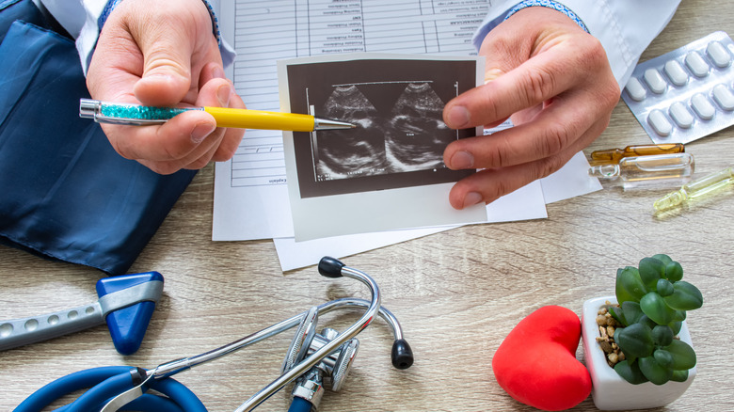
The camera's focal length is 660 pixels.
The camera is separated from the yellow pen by 34.0 cm.
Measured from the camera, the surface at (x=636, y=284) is 30.7 cm away.
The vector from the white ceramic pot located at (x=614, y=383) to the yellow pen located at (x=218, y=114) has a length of 23.8 cm.
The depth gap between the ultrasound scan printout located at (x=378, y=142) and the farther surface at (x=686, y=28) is 10.4 cm.
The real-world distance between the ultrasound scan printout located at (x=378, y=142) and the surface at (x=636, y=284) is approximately 15.1 cm.
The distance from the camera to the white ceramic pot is 32.2 cm.
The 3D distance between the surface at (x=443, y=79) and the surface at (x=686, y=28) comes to 22.8 cm.
